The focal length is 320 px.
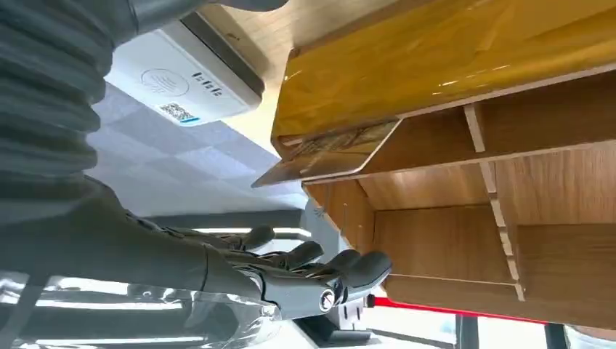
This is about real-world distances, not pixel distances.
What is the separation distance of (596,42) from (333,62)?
0.348 ft

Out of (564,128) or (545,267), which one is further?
(545,267)

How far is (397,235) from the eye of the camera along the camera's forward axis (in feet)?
0.810

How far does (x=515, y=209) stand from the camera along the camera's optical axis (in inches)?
8.13

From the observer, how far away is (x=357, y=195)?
245 millimetres

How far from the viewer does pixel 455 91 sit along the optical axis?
0.405 ft

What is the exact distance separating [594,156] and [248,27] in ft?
0.669

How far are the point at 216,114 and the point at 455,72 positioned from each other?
16.6 centimetres

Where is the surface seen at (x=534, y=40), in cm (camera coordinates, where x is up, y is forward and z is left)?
(4.9, 11.1, -8.1)

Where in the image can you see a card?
[327, 156]

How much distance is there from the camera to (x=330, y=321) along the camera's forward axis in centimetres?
116.2

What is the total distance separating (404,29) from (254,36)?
0.092 m

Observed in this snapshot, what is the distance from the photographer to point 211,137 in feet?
6.905

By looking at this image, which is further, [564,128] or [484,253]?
[484,253]

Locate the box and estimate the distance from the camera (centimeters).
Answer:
[185,76], 19.7 centimeters

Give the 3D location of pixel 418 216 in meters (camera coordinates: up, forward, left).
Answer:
(-0.031, 0.244, -0.086)

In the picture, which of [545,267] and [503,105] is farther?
[545,267]

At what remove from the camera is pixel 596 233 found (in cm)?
19.5

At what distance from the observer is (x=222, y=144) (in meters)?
2.174
